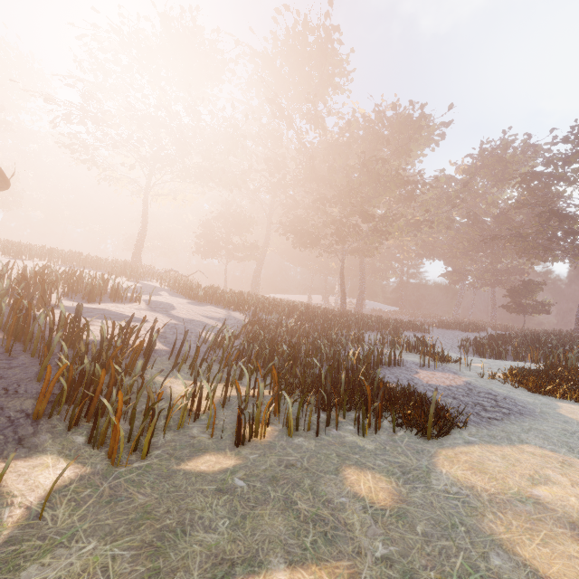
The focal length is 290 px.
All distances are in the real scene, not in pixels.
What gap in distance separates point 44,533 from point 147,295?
16975mm

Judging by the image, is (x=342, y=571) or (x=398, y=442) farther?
(x=398, y=442)

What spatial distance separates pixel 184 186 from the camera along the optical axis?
36.0 meters

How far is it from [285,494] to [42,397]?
3979 mm

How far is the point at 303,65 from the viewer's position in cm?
3791

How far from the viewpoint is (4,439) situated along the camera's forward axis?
401 cm

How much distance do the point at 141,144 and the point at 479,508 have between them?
3312 centimetres

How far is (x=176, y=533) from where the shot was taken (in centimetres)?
323

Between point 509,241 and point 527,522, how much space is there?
48020 millimetres

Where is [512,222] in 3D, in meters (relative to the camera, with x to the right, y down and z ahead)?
(40.22, -12.16, 52.22)

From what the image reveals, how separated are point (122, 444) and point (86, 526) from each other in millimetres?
1079

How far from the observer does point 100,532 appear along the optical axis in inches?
122

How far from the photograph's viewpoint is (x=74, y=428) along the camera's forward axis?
15.2 feet

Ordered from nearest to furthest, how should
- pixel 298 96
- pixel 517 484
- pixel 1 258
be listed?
pixel 517 484 → pixel 1 258 → pixel 298 96

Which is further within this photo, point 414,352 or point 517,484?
point 414,352

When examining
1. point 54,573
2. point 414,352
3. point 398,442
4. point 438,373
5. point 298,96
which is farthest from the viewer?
point 298,96

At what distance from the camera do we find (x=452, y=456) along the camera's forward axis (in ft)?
17.5

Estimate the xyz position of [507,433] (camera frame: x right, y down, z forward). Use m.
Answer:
(4.86, 3.22, 6.47)

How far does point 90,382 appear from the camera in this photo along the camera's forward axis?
16.9ft

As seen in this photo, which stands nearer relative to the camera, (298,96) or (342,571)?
(342,571)

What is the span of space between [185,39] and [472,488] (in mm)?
41452

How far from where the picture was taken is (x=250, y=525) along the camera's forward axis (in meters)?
3.45

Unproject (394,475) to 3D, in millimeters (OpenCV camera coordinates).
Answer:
(1692, 2985, 4648)
